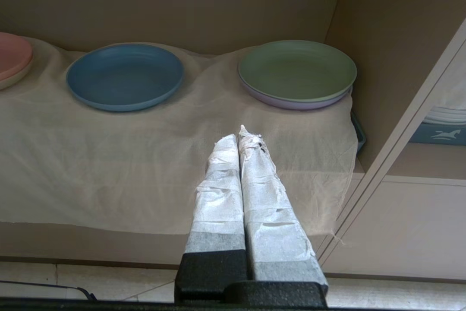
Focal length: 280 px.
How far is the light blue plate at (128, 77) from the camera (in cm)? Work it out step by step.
Actual size: about 19.4 cm
Endpoints: (66, 77), (183, 77)
Apparent size = 183 - 66 = 117 px
Distance = focal length * actual size / apparent size = 280 * 19.4 / 117 = 46.4 cm
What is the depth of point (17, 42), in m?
0.532
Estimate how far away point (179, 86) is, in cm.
47.4
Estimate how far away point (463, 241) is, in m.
0.595
